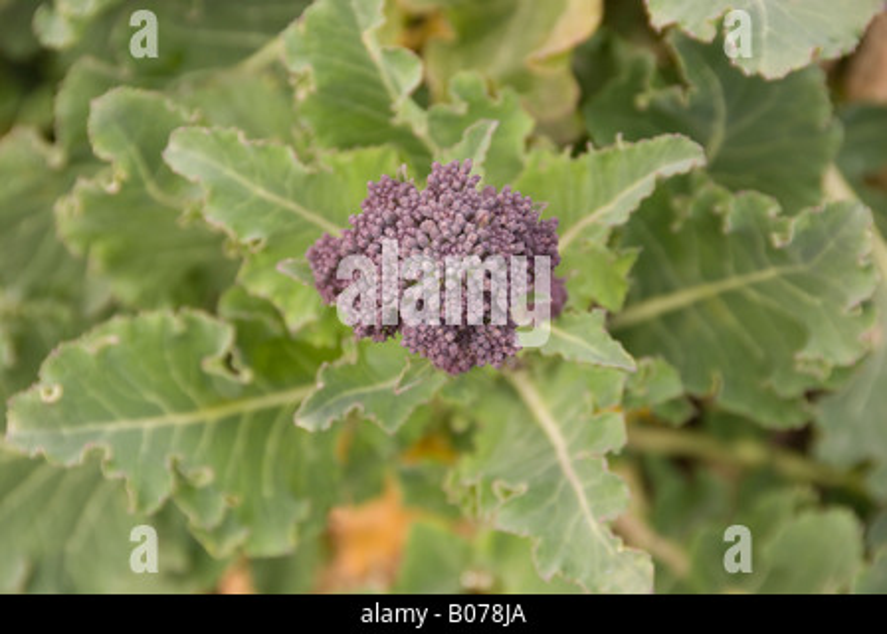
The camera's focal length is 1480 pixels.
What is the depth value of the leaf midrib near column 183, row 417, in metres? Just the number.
0.39
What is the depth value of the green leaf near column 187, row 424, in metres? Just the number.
0.39
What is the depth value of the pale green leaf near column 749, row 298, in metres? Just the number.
0.40
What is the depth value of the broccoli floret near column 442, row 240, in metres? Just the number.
0.33
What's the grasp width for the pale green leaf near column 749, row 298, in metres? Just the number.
0.06
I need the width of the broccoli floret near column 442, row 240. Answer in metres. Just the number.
0.06
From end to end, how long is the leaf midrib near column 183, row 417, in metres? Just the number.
0.08
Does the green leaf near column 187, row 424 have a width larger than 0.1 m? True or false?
false
